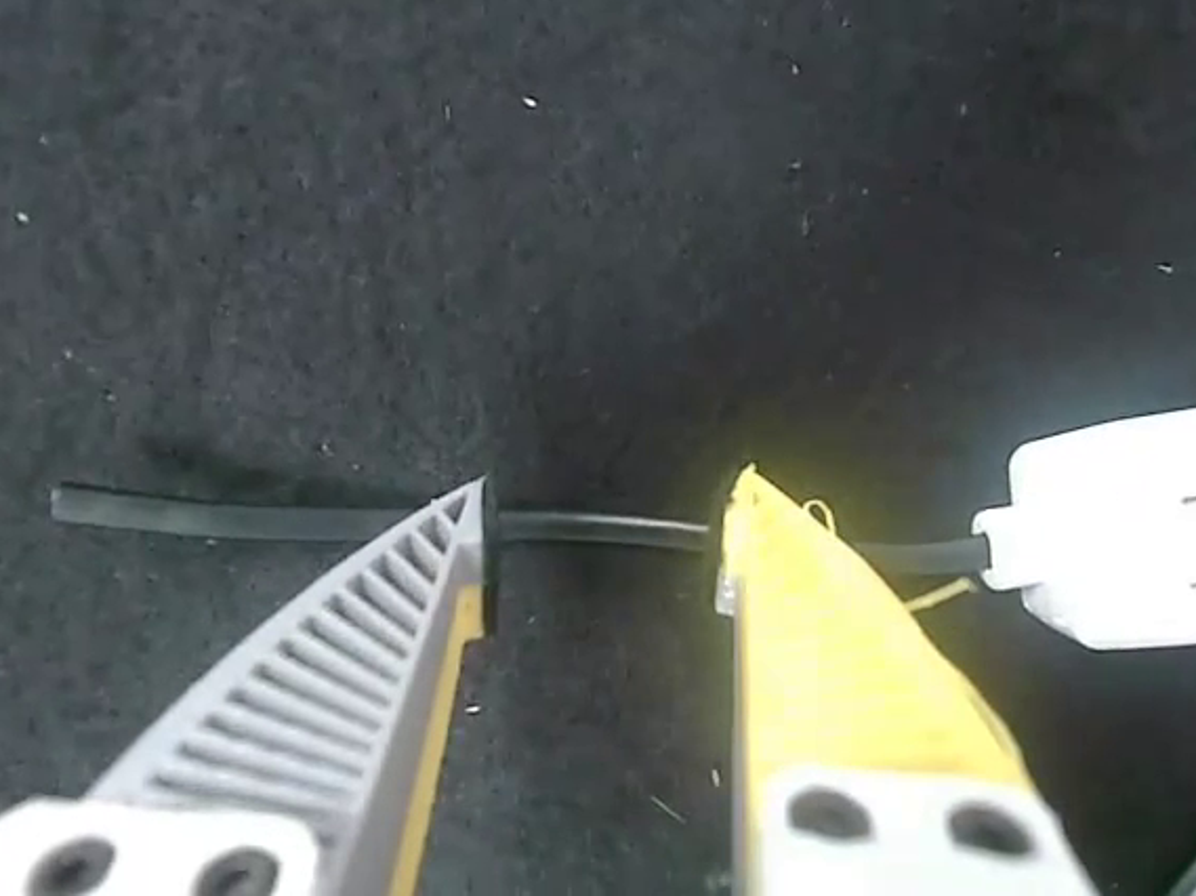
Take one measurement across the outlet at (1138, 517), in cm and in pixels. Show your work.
True size: about 3.1 cm
Edges: (1124, 420), (1157, 646)
Apparent size = sqrt((1157 - 1124)^2 + (646 - 420)^2) = 228 px
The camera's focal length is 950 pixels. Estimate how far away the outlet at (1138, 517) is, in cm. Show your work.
Depth = focal length * true size / apparent size = 950 * 3.1 / 228 = 12.9 cm
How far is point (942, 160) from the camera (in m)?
0.144
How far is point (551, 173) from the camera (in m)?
0.140
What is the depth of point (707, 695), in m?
0.146
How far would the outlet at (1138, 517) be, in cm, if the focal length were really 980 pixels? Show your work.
Depth = focal length * true size / apparent size = 980 * 3.1 / 228 = 13.3 cm
